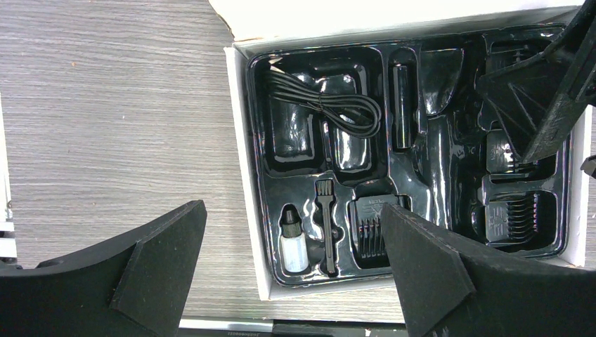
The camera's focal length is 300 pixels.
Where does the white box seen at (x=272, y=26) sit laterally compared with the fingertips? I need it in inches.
Left 0.6in.
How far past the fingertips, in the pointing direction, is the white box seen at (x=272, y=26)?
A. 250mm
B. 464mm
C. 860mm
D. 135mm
D
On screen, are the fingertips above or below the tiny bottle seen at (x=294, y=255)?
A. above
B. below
A
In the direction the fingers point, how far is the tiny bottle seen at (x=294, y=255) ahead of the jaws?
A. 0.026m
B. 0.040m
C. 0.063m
A
